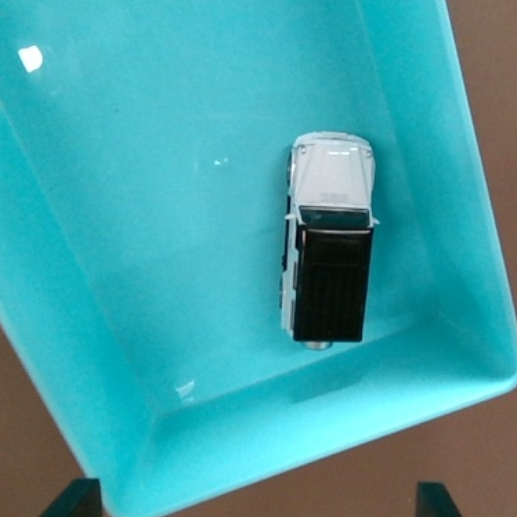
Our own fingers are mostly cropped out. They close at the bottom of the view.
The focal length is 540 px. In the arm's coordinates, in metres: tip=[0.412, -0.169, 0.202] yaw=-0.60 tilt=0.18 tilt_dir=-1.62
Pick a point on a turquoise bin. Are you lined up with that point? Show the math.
Turquoise bin: pixel (94, 120)
Where the gripper would land: (250, 305)
Offset right in the picture ≈ -0.089 m
Offset up in the picture ≈ 0.121 m
Picture right, in the arm's axes = (cos(yaw), sin(yaw)) = (cos(-0.60), sin(-0.60)) = (0.825, -0.565)
Picture up, in the arm's axes = (-sin(yaw), cos(yaw)) = (0.565, 0.825)
Move = offset right × picture right + offset up × picture up = -0.089 × (0.825, -0.565) + 0.121 × (0.565, 0.825) = (-0.005, 0.150) m
Goal = tip + move = (0.412, -0.169) + (-0.005, 0.150) = (0.407, -0.019) m
Distance to move = √((-0.005)² + 0.150²) = 0.150 m
Lined up (within 0.02 m)? 0.150 ≥ 0.02, so no
